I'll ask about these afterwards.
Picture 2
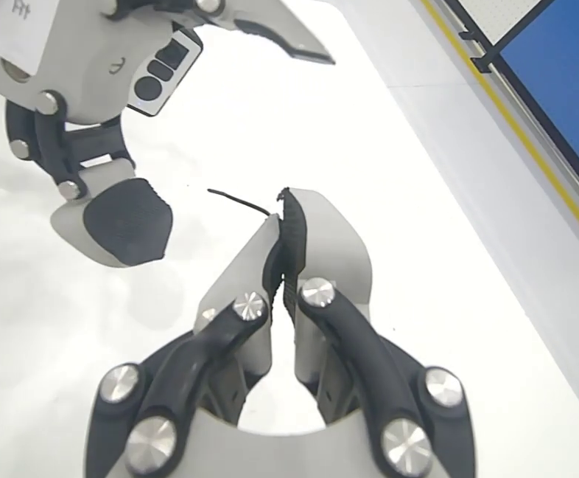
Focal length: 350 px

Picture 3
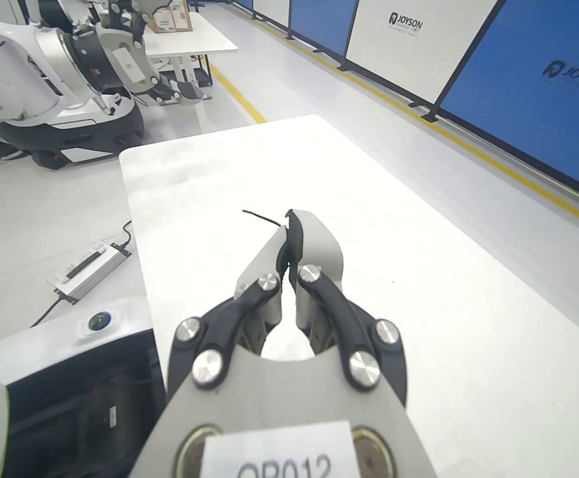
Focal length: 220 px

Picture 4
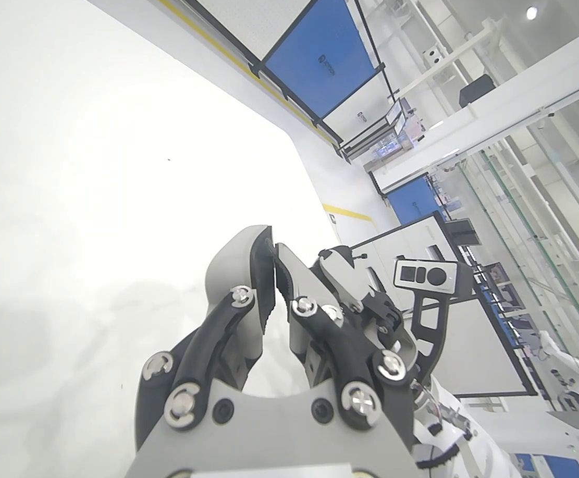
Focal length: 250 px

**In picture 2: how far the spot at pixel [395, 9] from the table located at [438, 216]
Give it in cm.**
I get 208.2 cm.

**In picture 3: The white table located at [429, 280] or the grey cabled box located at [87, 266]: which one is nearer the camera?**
It's the white table.

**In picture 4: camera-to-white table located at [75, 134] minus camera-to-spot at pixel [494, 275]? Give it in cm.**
Close to -354.6 cm.

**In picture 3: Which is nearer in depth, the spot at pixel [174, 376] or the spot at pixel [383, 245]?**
The spot at pixel [174, 376], I think.

